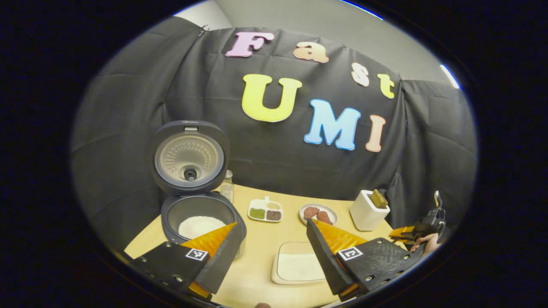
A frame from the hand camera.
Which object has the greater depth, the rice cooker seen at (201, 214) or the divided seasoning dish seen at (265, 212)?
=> the divided seasoning dish
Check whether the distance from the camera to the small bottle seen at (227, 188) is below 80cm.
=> yes
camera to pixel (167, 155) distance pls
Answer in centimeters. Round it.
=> around 29cm
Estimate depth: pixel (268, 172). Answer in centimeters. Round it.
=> around 84cm
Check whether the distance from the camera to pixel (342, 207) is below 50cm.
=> no
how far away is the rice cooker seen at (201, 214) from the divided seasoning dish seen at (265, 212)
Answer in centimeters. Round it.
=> around 29cm
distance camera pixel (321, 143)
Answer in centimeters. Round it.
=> around 82cm
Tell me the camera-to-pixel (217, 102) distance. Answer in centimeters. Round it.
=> around 69cm
